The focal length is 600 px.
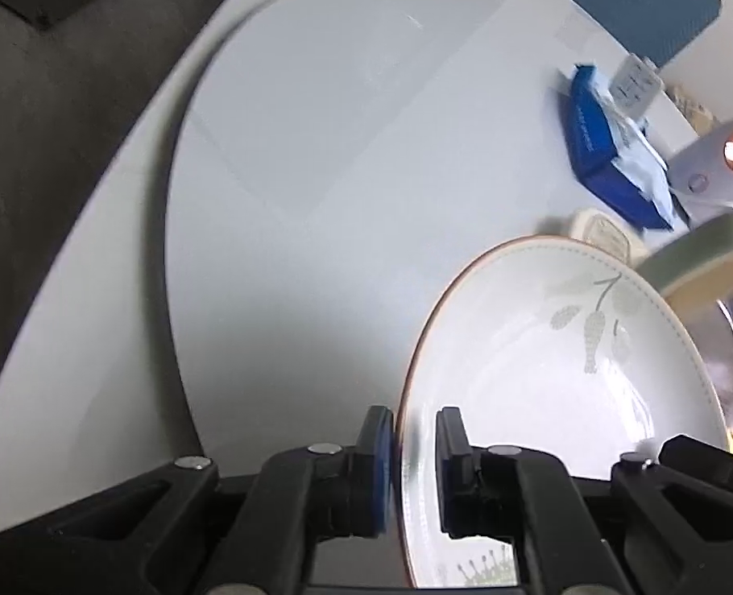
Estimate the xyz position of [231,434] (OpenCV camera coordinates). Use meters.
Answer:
(-0.062, 0.063, 0.269)

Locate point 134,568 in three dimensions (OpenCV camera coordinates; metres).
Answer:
(-0.029, 0.033, 0.065)

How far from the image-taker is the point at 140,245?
0.30 metres

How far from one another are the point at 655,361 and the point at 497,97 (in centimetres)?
39.0

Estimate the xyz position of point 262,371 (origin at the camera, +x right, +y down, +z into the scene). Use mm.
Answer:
(-51, 36, 292)

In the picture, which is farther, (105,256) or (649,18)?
(649,18)

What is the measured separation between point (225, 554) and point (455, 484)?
54 millimetres

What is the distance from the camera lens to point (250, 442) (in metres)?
0.27

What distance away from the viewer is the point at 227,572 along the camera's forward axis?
0.07m

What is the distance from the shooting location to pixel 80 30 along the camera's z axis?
125.9cm

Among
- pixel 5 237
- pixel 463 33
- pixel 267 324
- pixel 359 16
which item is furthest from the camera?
pixel 5 237

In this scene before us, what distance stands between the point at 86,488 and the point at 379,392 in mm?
160

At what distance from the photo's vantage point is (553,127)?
23.02 inches

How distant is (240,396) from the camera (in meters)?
0.28

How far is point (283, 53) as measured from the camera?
409 millimetres

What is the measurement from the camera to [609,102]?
57.4cm

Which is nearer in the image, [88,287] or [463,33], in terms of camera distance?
[88,287]

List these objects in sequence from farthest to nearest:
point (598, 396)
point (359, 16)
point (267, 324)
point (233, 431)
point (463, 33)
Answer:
point (463, 33) → point (359, 16) → point (267, 324) → point (233, 431) → point (598, 396)

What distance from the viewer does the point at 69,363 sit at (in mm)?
260

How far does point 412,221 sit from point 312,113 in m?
0.10

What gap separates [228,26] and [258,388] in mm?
274

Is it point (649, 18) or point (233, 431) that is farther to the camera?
point (649, 18)

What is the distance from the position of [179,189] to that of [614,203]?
0.42 m
